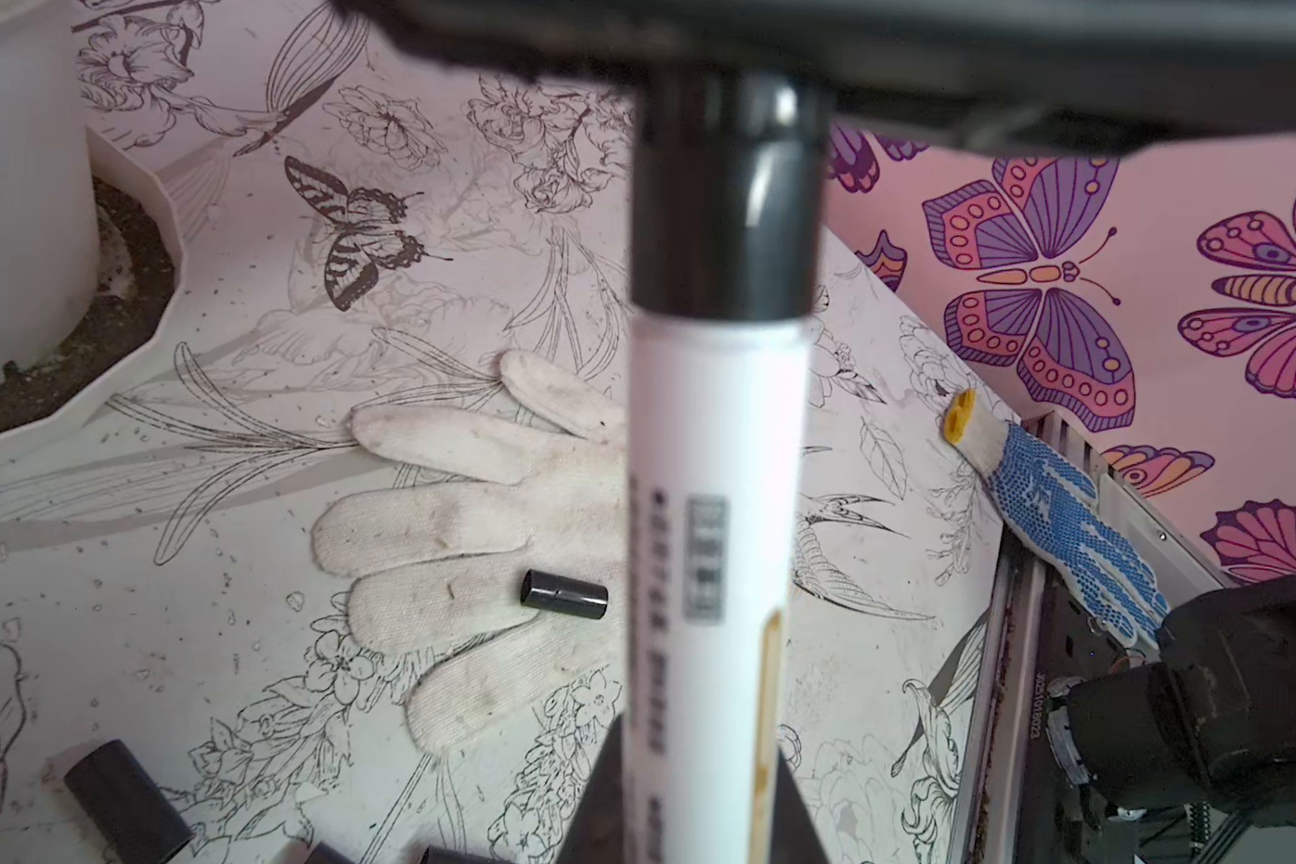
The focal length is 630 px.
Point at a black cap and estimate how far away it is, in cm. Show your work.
Pixel: (113, 789)
Edges: (86, 756), (168, 861)
Size in the image = sqrt((168 - 86)^2 + (861 - 756)^2) = 133 px
Physical size ≈ 3.5 cm
Depth = focal length * physical size / size in the image = 630 * 3.5 / 133 = 16.6 cm
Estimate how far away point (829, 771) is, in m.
0.29
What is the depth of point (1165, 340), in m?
0.53
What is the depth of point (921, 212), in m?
0.57
